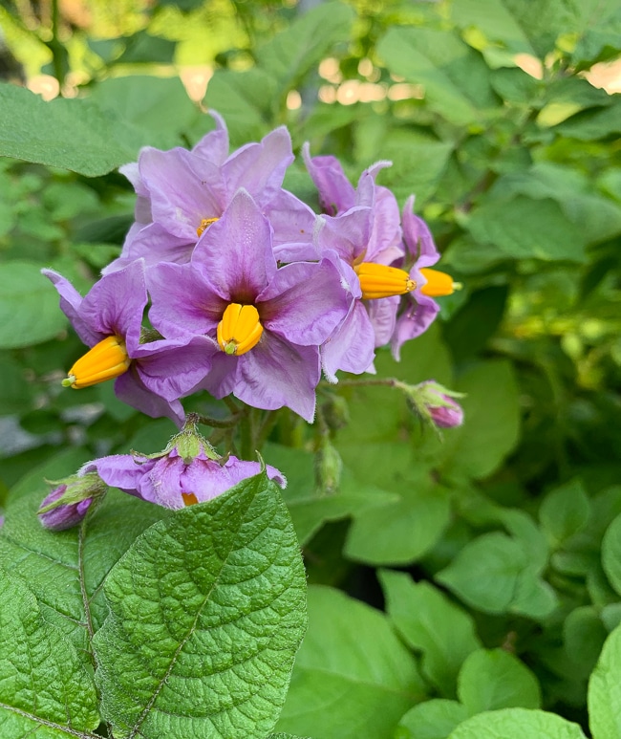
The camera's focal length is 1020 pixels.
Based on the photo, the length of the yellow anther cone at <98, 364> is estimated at 10 millimetres.
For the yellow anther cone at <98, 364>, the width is 5 millimetres.
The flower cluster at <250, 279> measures 54 millimetres across.
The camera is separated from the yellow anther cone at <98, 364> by 149 millimetres.
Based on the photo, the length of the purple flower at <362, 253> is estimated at 33 millimetres.
